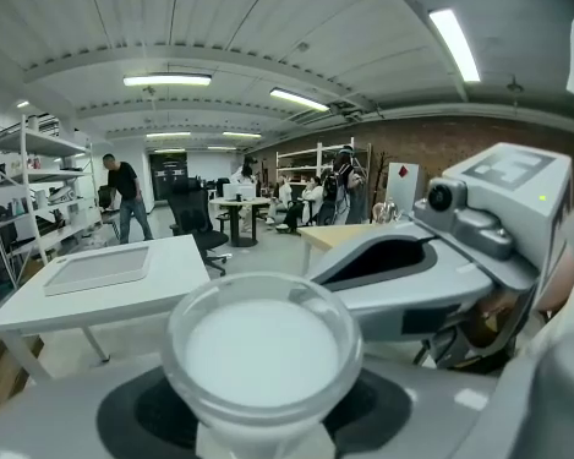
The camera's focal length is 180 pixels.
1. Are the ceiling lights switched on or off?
The ceiling lights are switched on.
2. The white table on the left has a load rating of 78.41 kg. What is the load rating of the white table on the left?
The white table on the left has a load rating of 78.41 kg.
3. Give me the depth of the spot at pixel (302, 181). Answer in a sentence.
Seen from the camera, the spot at pixel (302, 181) lies at a depth of 4.98 m.
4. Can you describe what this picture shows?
A wide-angle view of a workshop-like office with people, shelves, tables and chairs in the background, and grey gripper parts around a clear, round-rimmed object with a white inside in the foreground.
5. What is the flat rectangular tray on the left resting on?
The tray is resting on a white table.
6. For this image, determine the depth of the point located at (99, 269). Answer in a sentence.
The z-distance from the camera to the point located at (99, 269) is 0.43 m.
